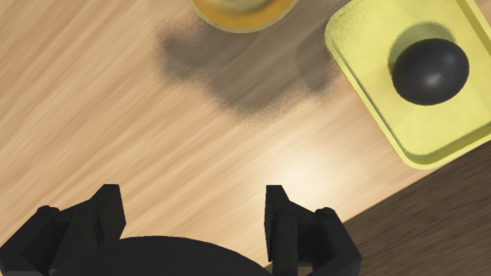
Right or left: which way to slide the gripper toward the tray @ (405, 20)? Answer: Right, judging by the image.
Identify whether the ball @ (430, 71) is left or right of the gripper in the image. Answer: Right, judging by the image.
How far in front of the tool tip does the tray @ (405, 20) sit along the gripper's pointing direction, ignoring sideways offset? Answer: It's 11.8 centimetres.
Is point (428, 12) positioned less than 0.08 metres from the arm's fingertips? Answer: no
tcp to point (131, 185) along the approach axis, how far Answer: Close to 13.2 centimetres.
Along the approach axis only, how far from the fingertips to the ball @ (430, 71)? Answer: Roughly 6.9 centimetres.
